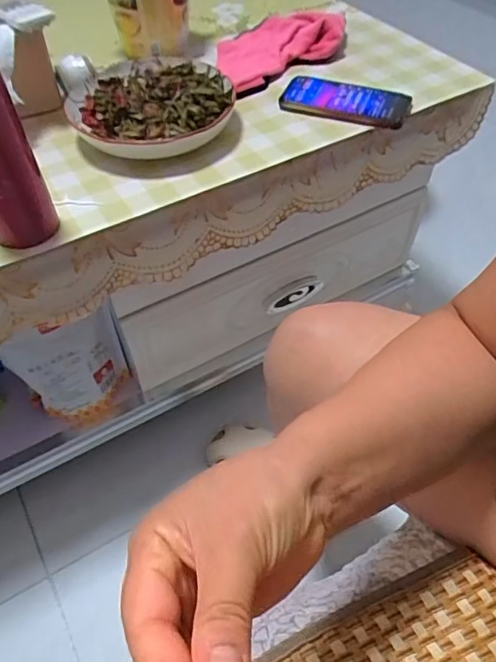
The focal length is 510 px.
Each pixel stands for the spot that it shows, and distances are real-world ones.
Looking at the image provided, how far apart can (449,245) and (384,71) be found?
3.942ft

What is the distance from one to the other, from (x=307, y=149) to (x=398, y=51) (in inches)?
13.20

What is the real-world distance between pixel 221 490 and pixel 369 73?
0.730 m

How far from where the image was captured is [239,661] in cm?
17.4

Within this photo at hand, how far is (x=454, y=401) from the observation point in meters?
0.316

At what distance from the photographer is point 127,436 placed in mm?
885

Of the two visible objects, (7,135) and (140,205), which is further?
(140,205)

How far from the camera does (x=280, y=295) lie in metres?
0.843

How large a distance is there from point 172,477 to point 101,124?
625mm

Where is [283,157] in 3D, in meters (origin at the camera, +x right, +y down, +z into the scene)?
(0.044, -0.214, 0.639)

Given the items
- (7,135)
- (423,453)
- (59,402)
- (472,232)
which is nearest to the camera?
(423,453)

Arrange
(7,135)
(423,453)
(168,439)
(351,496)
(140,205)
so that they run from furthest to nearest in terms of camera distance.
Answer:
(168,439) → (140,205) → (7,135) → (423,453) → (351,496)

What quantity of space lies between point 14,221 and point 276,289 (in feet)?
1.419

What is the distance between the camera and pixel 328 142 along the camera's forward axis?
0.663 m

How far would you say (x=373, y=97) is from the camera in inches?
27.61

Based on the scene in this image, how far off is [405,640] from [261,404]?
2.042 ft

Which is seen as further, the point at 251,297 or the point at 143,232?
the point at 251,297

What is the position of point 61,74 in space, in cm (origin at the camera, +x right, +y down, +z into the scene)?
(-26.3, -35.9, 71.9)

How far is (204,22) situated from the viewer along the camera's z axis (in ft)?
3.243

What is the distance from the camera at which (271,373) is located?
49.0 centimetres

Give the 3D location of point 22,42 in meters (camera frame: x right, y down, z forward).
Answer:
(-0.263, -0.335, 0.596)

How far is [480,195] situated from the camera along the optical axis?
179.9 cm

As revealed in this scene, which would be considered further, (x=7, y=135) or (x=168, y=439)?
(x=168, y=439)
